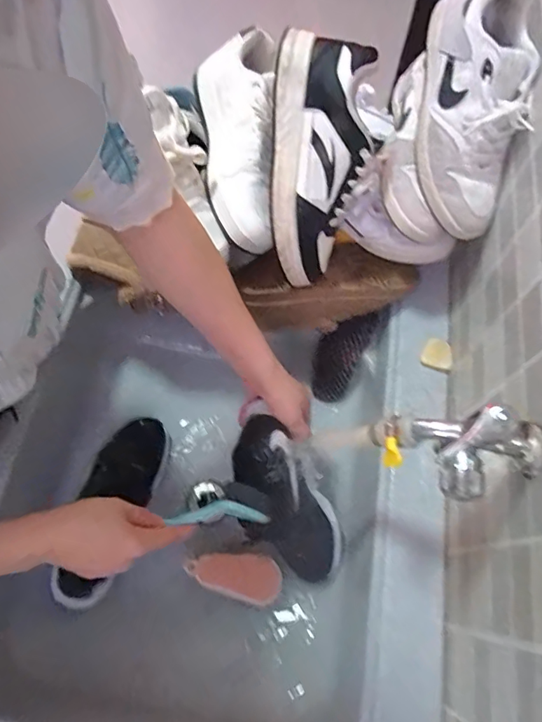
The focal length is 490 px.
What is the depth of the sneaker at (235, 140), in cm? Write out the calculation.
Edge pixels: (251, 27), (248, 253)
True size across the view ≈ 28.5 cm
Size in pixels = √((251 − 248)² + (253 − 27)²) = 226 px
Depth = focal length × true size / size in pixels = 490 × 28.5 / 226 = 61.8 cm
